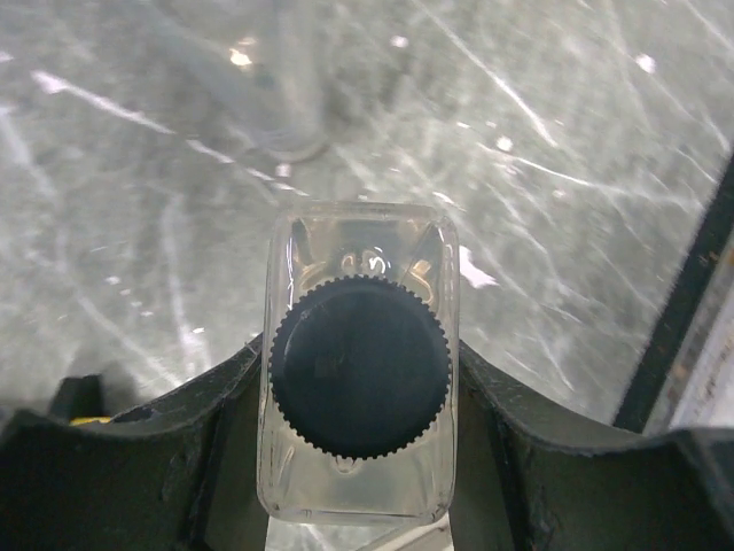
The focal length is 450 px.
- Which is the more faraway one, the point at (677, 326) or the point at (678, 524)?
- the point at (677, 326)
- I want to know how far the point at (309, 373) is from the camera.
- 98 mm
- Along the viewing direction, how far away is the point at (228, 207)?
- 286 mm
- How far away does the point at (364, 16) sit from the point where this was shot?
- 291 mm
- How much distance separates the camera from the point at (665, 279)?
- 282 mm
